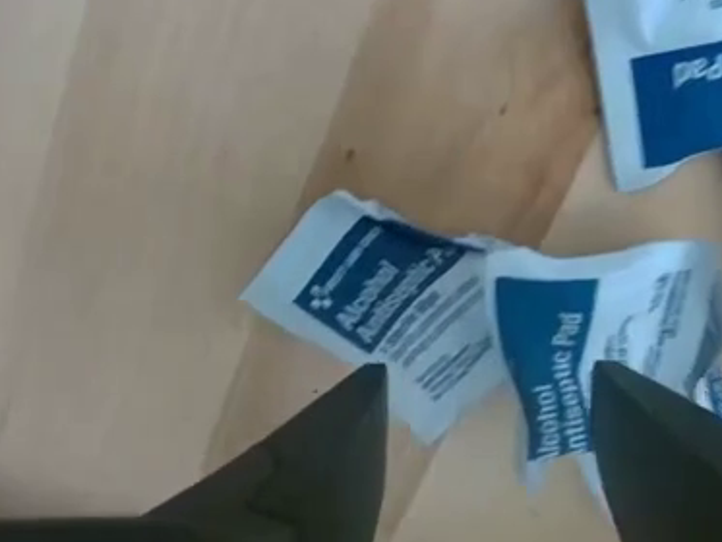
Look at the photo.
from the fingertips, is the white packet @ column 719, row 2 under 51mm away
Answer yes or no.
no
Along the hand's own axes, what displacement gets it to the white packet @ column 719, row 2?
right: 34mm / up: 62mm / forward: 13mm
